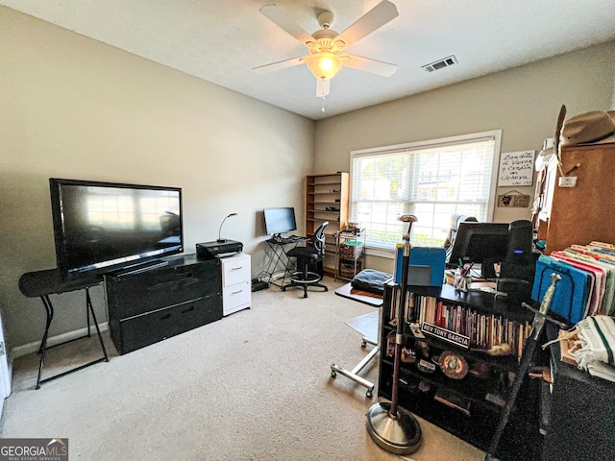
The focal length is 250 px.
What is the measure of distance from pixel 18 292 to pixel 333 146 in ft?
13.6

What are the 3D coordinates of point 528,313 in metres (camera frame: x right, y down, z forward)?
(1.06, 0.40, 1.20)

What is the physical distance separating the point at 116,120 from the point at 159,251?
1.34 metres

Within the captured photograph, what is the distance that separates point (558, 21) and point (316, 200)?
3.38 metres

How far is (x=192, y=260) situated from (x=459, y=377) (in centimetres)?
249

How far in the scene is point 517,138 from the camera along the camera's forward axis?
2699 millimetres

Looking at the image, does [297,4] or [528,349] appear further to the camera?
[297,4]

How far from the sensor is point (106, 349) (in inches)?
86.7

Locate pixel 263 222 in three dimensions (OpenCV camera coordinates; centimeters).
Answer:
(-69, -13, 390)

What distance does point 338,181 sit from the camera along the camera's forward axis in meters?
4.23

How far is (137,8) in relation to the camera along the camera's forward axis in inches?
73.7

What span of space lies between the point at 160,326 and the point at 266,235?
198 cm

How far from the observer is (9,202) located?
77.0 inches

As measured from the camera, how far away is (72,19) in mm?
2008

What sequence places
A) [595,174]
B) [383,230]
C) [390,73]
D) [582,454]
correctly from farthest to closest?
[383,230] → [390,73] → [595,174] → [582,454]

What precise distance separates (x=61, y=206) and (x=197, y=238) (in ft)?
4.77

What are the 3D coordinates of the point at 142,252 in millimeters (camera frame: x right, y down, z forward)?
(-1549, 203, 2338)

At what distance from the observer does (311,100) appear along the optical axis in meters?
3.60

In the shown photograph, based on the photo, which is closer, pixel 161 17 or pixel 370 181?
pixel 161 17

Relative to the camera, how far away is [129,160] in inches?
100

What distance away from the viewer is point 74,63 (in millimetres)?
2182

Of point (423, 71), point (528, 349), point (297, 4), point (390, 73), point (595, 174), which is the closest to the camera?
point (528, 349)

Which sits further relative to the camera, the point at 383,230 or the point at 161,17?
the point at 383,230
